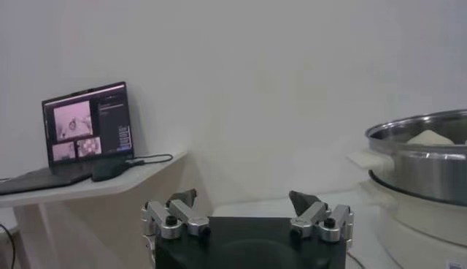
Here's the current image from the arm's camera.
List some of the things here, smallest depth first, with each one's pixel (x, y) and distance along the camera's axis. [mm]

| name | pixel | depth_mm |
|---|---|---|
| white electric steamer pot | [420, 191] | 317 |
| black power adapter | [106, 169] | 561 |
| black laptop | [83, 128] | 846 |

